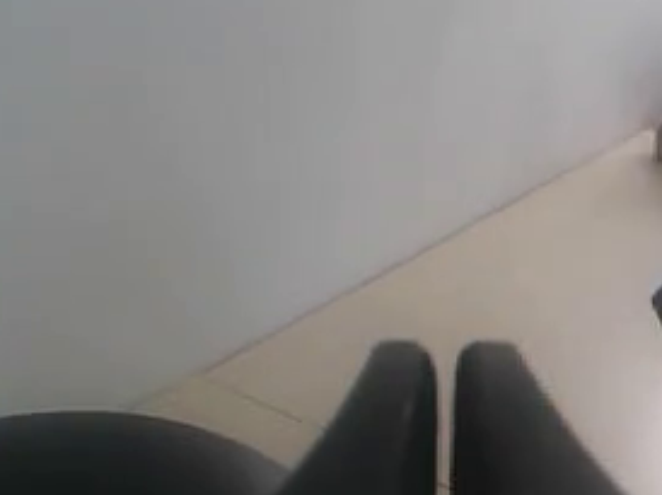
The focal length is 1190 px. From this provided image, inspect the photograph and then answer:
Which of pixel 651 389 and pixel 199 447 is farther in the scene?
pixel 651 389

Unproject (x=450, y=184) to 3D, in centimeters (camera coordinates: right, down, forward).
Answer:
(13.4, -7.1, 133.1)

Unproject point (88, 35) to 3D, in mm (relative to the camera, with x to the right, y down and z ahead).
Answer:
(-157, -139, 789)

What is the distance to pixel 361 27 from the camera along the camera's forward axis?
1061 millimetres

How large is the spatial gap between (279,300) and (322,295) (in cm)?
7.8

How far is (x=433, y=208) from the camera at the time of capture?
1.317 meters

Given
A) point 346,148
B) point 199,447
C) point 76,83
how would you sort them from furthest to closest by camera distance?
point 346,148, point 76,83, point 199,447

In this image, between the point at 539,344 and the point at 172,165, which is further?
the point at 539,344

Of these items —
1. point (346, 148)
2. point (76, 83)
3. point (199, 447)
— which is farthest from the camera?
point (346, 148)

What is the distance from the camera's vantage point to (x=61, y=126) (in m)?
0.799

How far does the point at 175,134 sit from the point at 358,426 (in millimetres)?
815

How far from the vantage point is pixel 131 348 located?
0.950m

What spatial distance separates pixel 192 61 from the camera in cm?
88.4

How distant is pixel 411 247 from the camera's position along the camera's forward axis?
51.42 inches

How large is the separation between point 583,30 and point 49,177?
0.897 meters

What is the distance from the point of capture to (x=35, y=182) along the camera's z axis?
0.797 m

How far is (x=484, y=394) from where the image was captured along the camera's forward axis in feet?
0.337

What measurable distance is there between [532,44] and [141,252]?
65.2 centimetres

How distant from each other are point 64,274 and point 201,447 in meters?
0.515

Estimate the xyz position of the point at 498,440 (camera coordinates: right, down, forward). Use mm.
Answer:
(13, 15, 94)

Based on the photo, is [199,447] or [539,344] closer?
[199,447]

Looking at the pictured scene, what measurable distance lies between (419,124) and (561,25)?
12.90 inches

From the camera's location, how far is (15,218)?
0.795 metres
